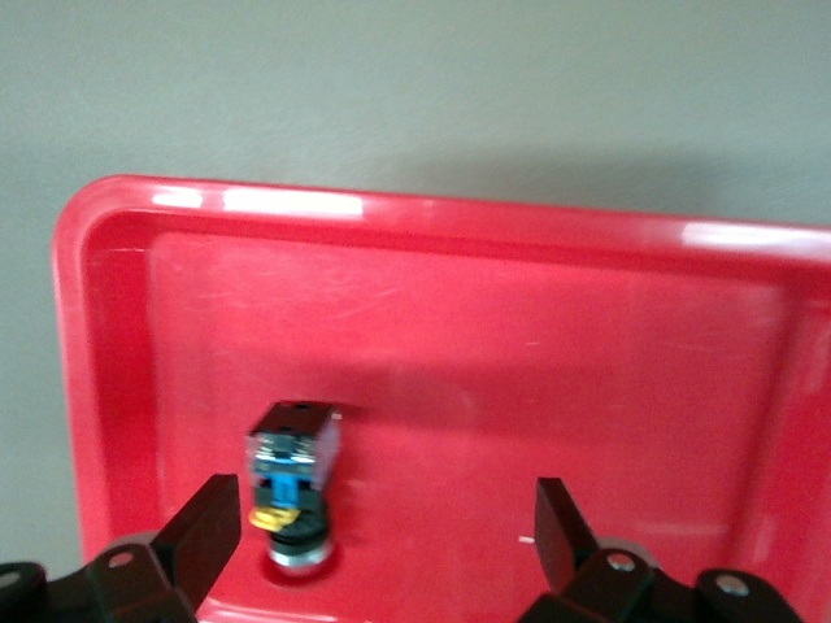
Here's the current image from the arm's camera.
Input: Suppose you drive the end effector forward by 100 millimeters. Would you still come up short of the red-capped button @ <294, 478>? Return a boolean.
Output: False
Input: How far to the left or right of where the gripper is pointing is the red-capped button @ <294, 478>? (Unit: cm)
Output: 4.1 centimeters to the left to line up with the red-capped button @ <294, 478>.
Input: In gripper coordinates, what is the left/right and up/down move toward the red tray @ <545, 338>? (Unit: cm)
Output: To center the red tray @ <545, 338> on the tool axis, the gripper moves 6.5 centimeters to the right and 4.8 centimeters up.
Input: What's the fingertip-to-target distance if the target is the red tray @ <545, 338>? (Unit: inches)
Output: Something like 4.0 inches.
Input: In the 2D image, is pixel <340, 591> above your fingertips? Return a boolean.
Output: False.
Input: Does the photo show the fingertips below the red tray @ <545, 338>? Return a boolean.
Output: True.
